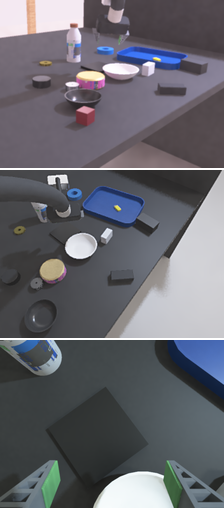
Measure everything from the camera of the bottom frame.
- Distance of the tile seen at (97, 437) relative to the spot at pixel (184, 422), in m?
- It's about 0.116 meters.
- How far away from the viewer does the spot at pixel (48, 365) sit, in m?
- Around 0.222 meters.
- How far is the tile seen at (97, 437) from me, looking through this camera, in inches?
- Roughly 8.5 inches.
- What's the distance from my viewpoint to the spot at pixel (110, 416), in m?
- Maybe 0.219 meters.
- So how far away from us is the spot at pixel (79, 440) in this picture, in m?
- Looks like 0.217 meters.
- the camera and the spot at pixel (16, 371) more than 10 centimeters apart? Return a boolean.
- true
